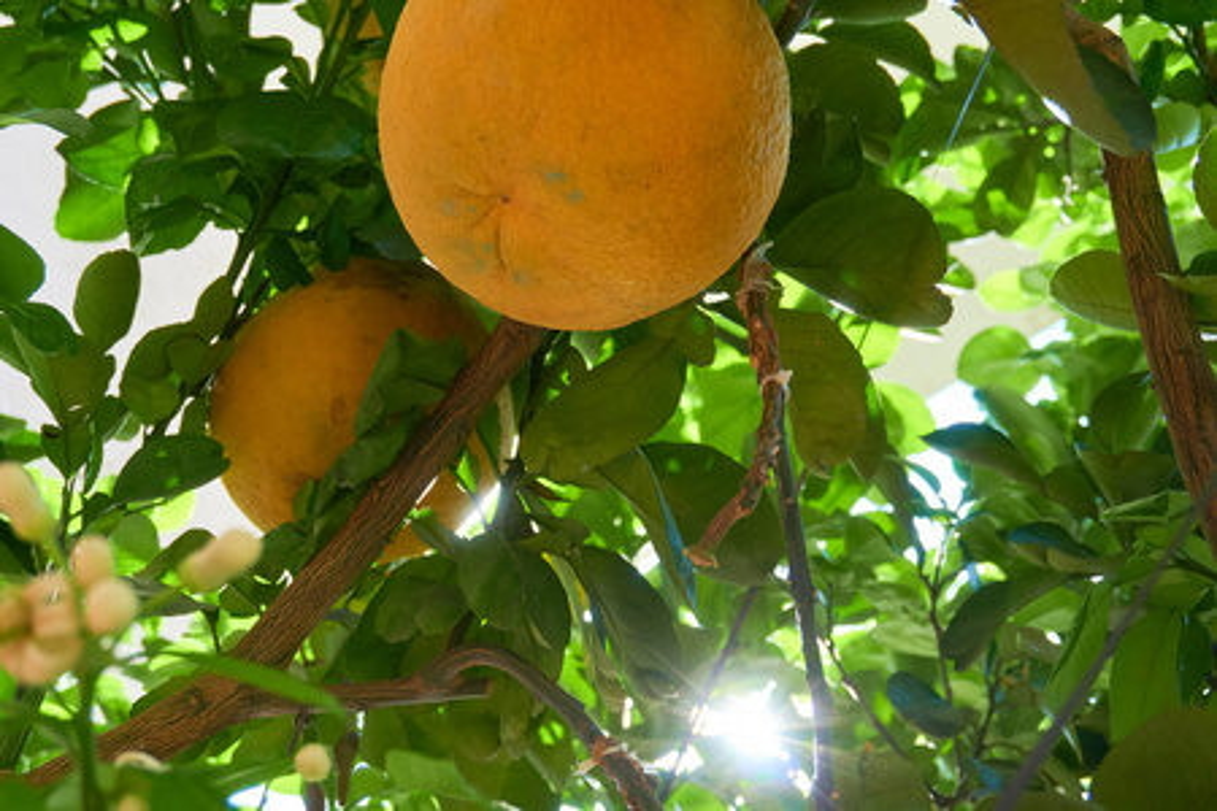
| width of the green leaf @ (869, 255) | 4.2 cm |
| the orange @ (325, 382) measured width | 10.0 cm |
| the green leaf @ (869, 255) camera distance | 69.6 cm |
